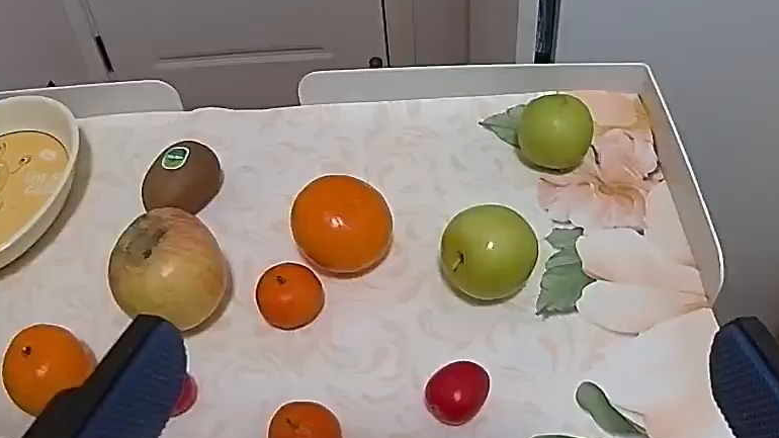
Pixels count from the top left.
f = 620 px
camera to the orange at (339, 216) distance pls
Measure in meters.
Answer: 0.35
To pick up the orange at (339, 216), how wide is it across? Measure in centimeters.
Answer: 6
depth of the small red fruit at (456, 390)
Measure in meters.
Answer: 0.29
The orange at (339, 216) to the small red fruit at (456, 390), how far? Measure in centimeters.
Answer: 12
